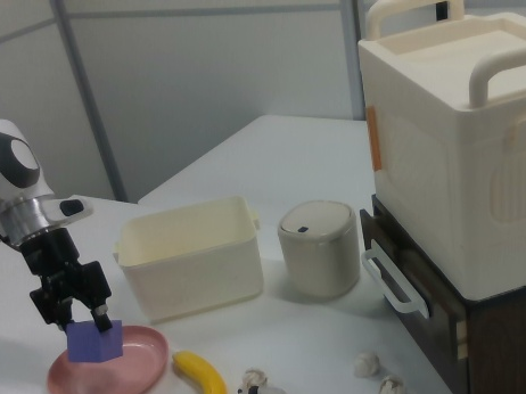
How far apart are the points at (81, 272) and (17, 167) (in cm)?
18.2
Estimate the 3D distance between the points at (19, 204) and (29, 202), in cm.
1.3
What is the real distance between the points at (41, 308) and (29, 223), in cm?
14.8
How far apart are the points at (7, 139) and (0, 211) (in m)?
0.13
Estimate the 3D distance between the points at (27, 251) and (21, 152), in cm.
15.3
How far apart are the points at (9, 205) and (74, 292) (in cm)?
15.8
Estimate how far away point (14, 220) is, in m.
1.03
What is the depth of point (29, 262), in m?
1.05
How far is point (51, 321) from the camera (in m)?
1.10
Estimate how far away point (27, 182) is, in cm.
98.8
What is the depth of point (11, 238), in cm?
104.1
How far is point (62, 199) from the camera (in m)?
1.05
